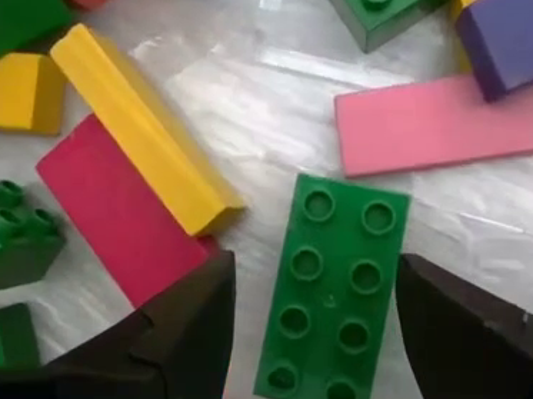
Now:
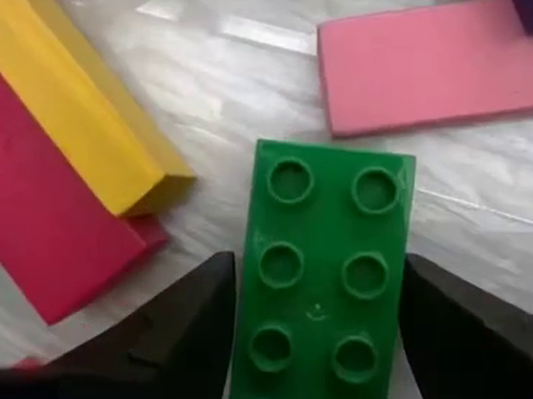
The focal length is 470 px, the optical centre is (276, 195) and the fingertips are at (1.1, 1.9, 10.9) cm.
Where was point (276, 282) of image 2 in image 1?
[302, 275]
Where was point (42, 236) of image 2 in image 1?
[136, 250]
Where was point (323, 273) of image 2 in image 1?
[336, 273]
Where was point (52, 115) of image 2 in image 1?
[146, 164]
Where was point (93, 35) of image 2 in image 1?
[171, 103]
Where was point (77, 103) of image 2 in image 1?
[164, 156]
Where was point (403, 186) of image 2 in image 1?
[399, 215]
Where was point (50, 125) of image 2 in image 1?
[145, 171]
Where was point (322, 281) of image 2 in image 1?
[335, 278]
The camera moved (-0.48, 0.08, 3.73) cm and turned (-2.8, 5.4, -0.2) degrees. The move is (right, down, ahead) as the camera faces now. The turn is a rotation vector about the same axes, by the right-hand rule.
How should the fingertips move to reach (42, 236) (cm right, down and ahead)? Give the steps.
Same point in image 1: (136, 250)
Lens distortion: small
Without the rotation = (136, 250) rotated by (2.8, -5.4, 0.2) degrees = (87, 228)
Shift in x = 87 − 42 = 45 px
Pixels from centre = 87 − 276 = -189 px
Depth = (focal length × move right − pixels from centre × move ahead) ÷ shift = (470 × (-0.48) − (-189) × 3.73) ÷ 45 = (-225.6 − (-704.97)) ÷ 45 = 479.37 ÷ 45 = 10.7 cm
Right of the camera = (x − centre x) × depth ÷ focal length = (42 − 276) × 10.7 ÷ 470 = -5.3 cm
Down from the camera = (y − centre y) × depth ÷ focal length = (236 − 195) × 10.7 ÷ 470 = 0.9 cm
Offset = (right, down, depth) − fingertips = (-5.3, 0.9, 10.7) − (1.1, 1.9, 10.9) = (-6.4, -1.0, -0.2) cm
Is that point where the fingertips would close? no
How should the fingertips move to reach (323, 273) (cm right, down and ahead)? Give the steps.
Same point in image 1: (336, 273)
Lens distortion: small
Without the rotation = (336, 273) rotated by (2.8, -5.4, 0.2) degrees = (291, 249)
Shift in x = 291 − 323 = -32 px
Pixels from centre = 291 − 276 = 15 px
Depth = (focal length × move right − pixels from centre × move ahead) ÷ shift = (470 × (-0.48) − 15 × 3.73) ÷ (-32) = (-225.6 − 55.95) ÷ (-32) = -281.55 ÷ (-32) = 8.8 cm
Right of the camera = (x − centre x) × depth ÷ focal length = (323 − 276) × 8.8 ÷ 470 = 0.9 cm
Down from the camera = (y − centre y) × depth ÷ focal length = (273 − 195) × 8.8 ÷ 470 = 1.5 cm
Offset = (right, down, depth) − fingertips = (0.9, 1.5, 8.8) − (1.1, 1.9, 10.9) = (-0.2, -0.4, -2.1) cm
Is that point where the fingertips would close? maybe
